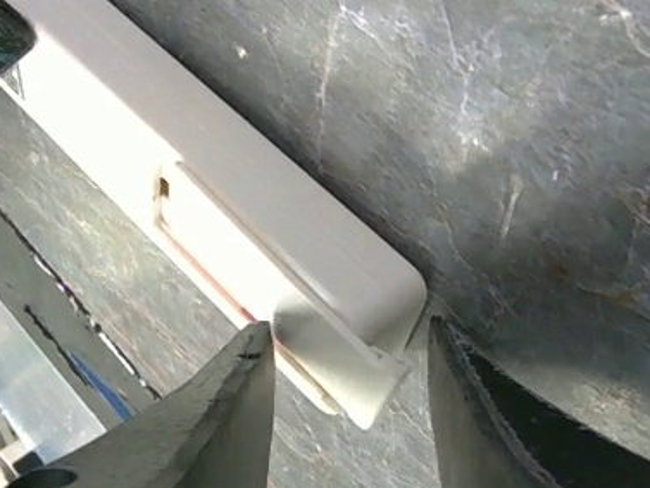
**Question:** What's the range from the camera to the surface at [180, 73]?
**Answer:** 0.16 m

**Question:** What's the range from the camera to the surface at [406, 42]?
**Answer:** 0.12 m

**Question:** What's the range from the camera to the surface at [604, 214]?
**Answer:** 0.11 m

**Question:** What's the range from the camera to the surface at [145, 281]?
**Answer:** 0.27 m

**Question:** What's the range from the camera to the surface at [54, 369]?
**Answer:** 0.47 m

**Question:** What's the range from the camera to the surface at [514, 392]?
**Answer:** 0.10 m

